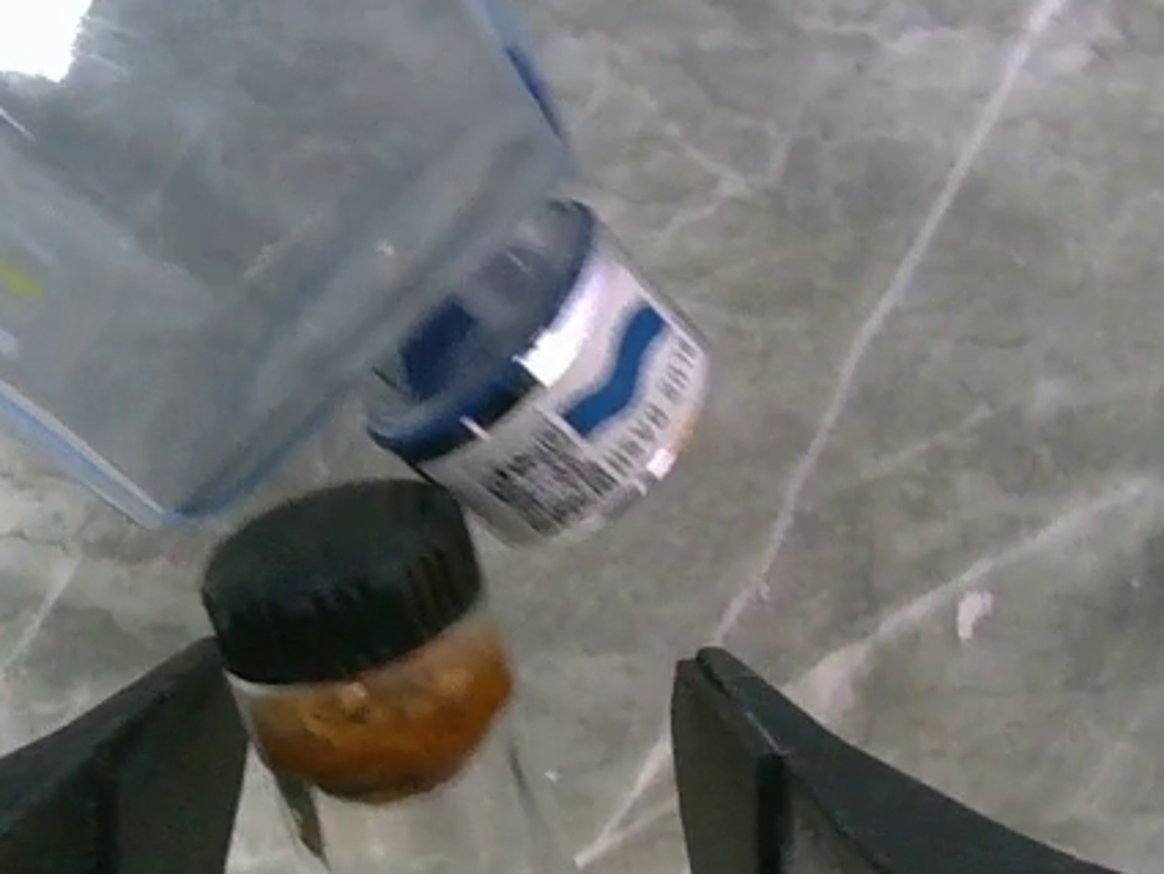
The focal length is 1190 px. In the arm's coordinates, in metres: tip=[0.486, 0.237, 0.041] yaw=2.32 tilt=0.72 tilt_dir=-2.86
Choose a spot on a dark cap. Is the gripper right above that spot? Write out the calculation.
Dark cap: at (343, 576)
Where the gripper would land: (460, 672)
Error right in the image ≈ -0.019 m
Error up in the image ≈ 0.021 m
Image right, in the arm's axes = (cos(yaw), sin(yaw)) = (cos(2.32), sin(2.32)) = (-0.681, 0.732)
Image up, in the arm's axes = (-sin(yaw), cos(yaw)) = (-0.732, -0.681)
Move = error right · image right + error up · image up = -0.019 · (-0.681, 0.732) + 0.021 · (-0.732, -0.681) = (-0.002, -0.028) m
Goal = tip + move = (0.486, 0.237) + (-0.002, -0.028) = (0.484, 0.209) m
Distance to move = √((-0.002)² + (-0.028)²) = 0.028 m
Lined up (within 0.02 m)? 0.028 ≥ 0.02, so no
